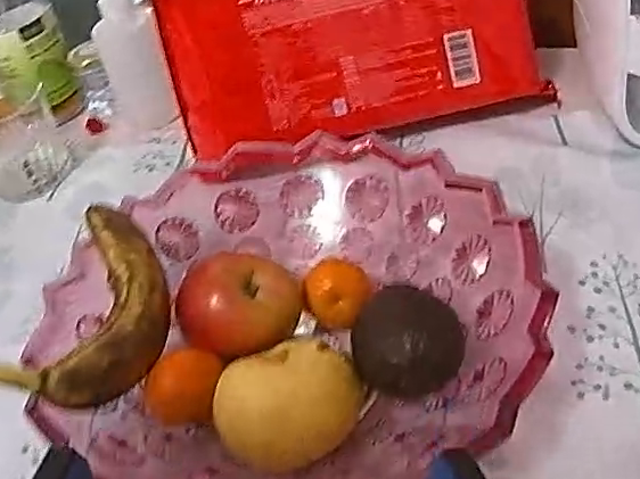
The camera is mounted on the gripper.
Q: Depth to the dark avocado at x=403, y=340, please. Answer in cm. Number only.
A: 32.0
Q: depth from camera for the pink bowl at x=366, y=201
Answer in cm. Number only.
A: 43.1
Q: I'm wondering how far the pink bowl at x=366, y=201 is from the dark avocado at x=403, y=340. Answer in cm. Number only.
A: 13.5
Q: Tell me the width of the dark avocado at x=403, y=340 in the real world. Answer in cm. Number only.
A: 5.6
